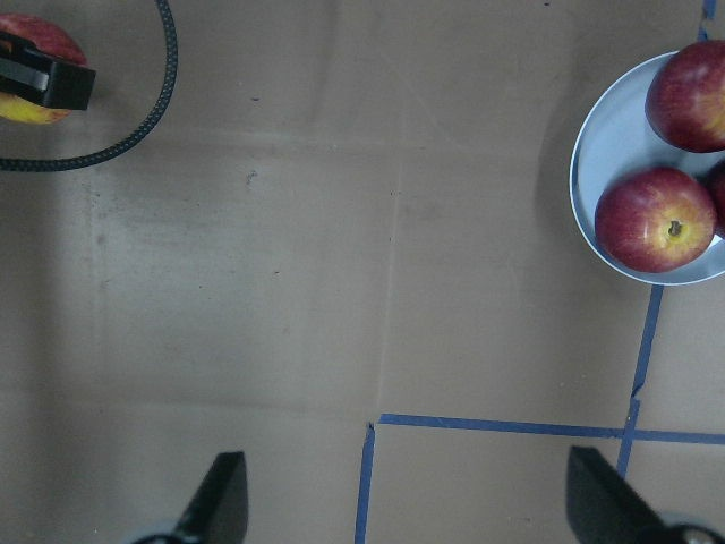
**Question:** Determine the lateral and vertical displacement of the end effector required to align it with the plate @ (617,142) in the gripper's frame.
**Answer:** 191 mm right; 138 mm up

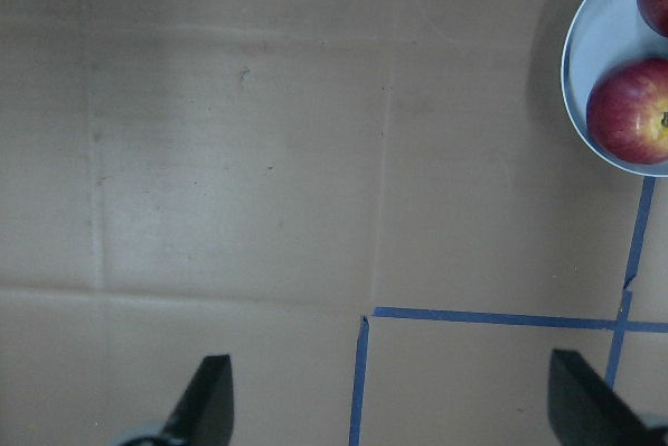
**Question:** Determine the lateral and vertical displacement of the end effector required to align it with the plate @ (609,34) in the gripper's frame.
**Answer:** 197 mm right; 149 mm up

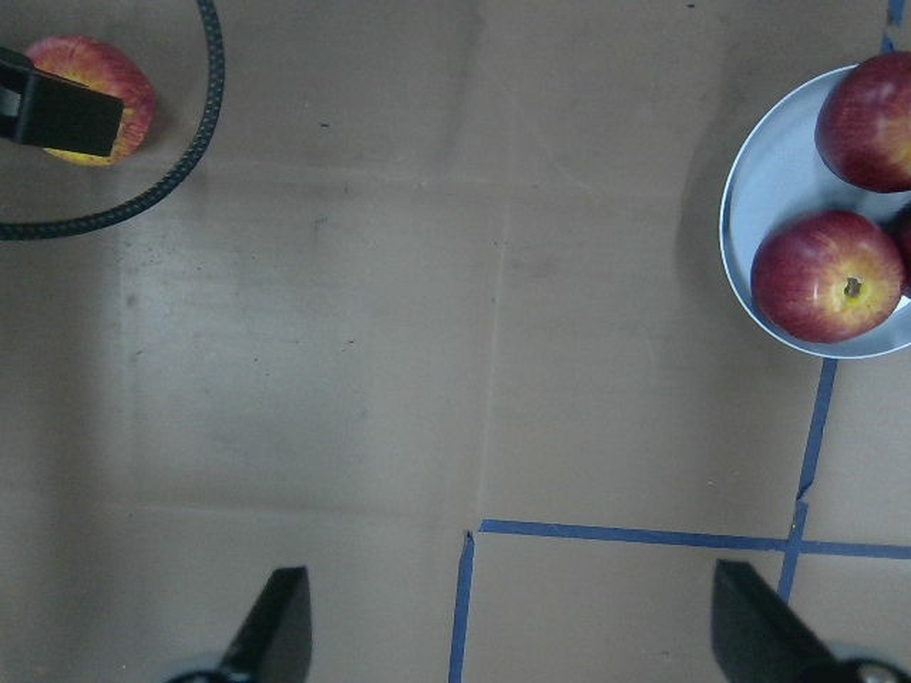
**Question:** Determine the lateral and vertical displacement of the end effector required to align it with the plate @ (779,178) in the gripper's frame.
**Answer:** 193 mm right; 138 mm up

